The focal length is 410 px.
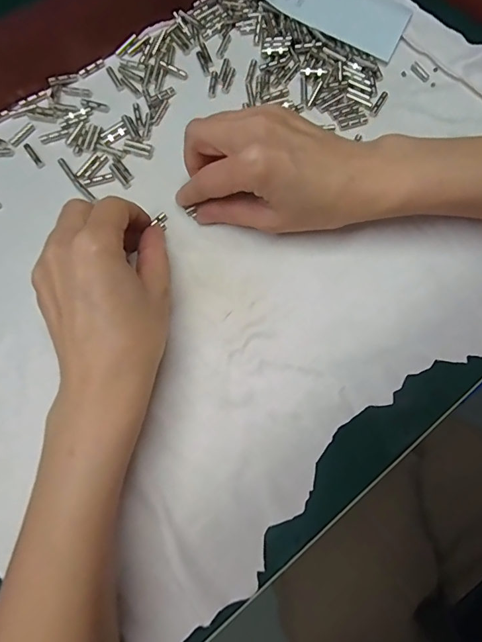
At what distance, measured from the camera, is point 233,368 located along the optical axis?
0.25 m

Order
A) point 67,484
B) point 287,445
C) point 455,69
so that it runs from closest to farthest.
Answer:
point 67,484
point 287,445
point 455,69

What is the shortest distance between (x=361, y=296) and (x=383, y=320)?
0.064 ft

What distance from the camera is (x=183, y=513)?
0.762ft

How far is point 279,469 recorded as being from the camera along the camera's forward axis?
23.4 cm

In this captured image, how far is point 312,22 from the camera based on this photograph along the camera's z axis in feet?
0.93

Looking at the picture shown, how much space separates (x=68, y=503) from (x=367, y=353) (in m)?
0.17

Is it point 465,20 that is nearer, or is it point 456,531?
point 465,20

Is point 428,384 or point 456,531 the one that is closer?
point 428,384

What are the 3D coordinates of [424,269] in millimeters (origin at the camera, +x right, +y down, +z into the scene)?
(117, -33, 249)

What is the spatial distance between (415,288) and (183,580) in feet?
0.69

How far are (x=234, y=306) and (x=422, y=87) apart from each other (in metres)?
0.21

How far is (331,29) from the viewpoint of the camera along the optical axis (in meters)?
0.28

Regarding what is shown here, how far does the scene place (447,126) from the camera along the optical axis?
26.8 cm

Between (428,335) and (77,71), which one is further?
(77,71)

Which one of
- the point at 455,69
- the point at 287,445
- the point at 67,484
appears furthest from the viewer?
the point at 455,69

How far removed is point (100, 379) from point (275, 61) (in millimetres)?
250

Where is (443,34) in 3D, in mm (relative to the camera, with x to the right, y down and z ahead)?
(154, -217, 284)

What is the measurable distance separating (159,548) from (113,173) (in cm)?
23.1

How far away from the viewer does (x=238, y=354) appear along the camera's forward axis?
0.25 meters

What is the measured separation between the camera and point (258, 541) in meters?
0.23

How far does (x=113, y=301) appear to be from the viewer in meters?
0.20

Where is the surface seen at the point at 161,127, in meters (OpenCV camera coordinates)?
(-0.056, -0.138, 0.283)
